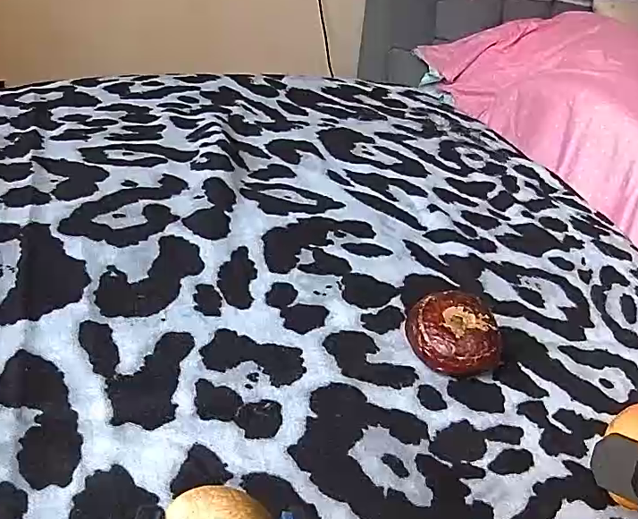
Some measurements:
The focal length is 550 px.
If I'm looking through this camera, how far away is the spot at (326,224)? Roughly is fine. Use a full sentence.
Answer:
As far as I can tell, the spot at (326,224) is 30 centimeters from the camera.
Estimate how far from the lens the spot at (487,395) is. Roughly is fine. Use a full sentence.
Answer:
From the lens, the spot at (487,395) is about 22 centimeters away.
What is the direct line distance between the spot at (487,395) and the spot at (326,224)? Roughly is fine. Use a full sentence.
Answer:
As the crow flies, the spot at (487,395) to the spot at (326,224) is 13 centimeters.
